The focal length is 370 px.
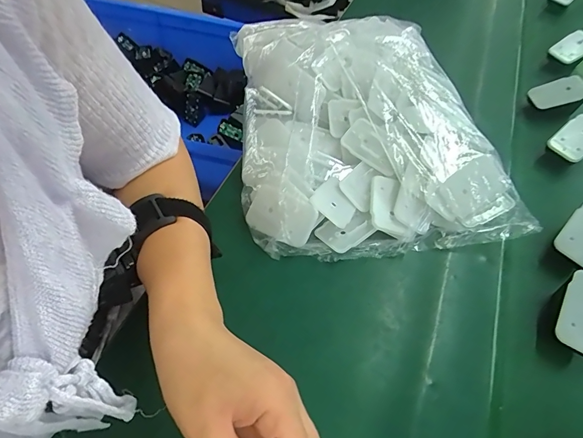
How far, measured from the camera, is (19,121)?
0.159 metres

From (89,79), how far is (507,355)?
0.378 meters

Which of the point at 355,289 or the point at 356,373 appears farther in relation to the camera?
the point at 355,289

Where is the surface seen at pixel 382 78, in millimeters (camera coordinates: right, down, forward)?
(101, -156, 419)

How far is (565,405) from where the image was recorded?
29.5cm

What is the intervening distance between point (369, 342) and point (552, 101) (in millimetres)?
404

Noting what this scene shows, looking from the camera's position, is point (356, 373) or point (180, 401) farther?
point (356, 373)

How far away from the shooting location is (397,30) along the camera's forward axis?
18.16 inches

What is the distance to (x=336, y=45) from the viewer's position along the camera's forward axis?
441 mm

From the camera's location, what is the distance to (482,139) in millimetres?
386

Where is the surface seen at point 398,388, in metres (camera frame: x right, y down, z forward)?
(0.086, 0.135, 0.297)

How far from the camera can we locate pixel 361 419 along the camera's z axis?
286 millimetres

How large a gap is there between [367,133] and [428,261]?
0.486 feet

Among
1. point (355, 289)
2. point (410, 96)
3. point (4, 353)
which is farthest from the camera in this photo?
point (410, 96)

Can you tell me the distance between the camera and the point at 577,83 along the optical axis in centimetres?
45.0

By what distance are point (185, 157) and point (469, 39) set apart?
59.8 centimetres

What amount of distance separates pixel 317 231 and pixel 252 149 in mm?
114

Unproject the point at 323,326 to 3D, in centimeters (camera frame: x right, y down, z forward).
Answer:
(2.9, 9.5, 33.0)

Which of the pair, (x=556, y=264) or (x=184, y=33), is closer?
(x=556, y=264)

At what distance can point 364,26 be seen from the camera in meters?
0.467

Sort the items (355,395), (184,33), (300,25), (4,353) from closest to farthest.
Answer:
(4,353) → (355,395) → (300,25) → (184,33)

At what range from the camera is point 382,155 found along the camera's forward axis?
39.1cm

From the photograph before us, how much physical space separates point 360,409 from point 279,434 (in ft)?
0.418
